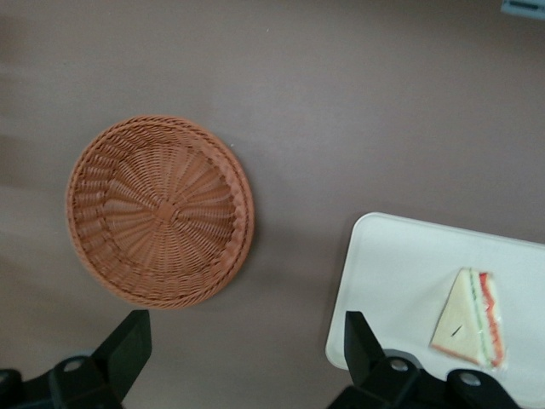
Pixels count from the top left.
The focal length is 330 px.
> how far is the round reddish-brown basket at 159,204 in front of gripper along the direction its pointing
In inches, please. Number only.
14.7
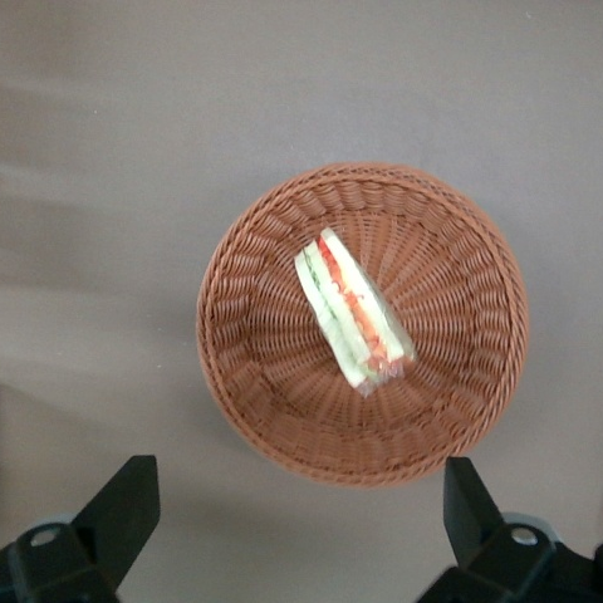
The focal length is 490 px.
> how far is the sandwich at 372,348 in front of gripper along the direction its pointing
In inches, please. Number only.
7.8
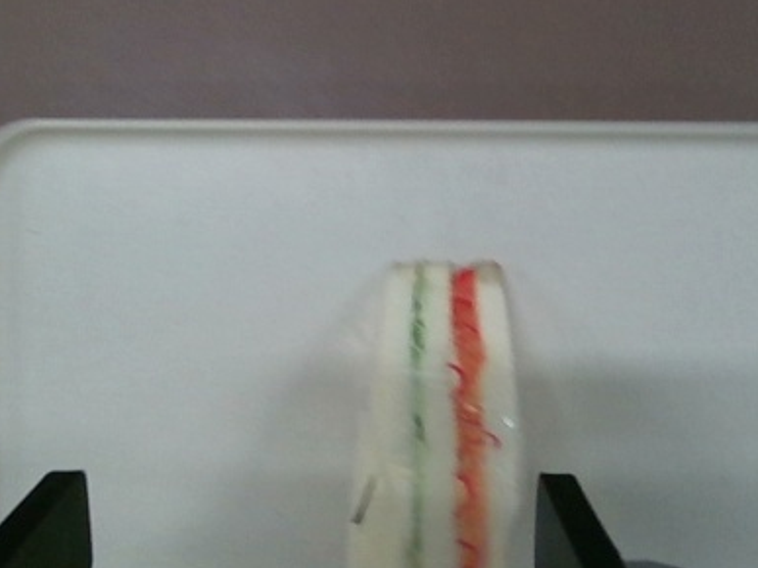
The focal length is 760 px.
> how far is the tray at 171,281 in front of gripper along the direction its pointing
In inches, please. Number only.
6.7
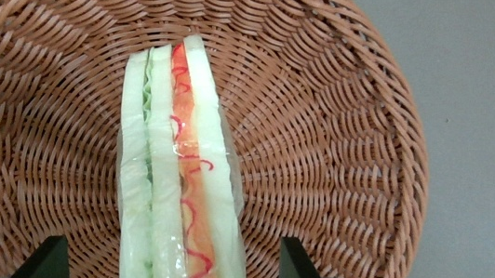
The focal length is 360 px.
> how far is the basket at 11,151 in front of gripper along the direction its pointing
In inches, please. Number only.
3.0
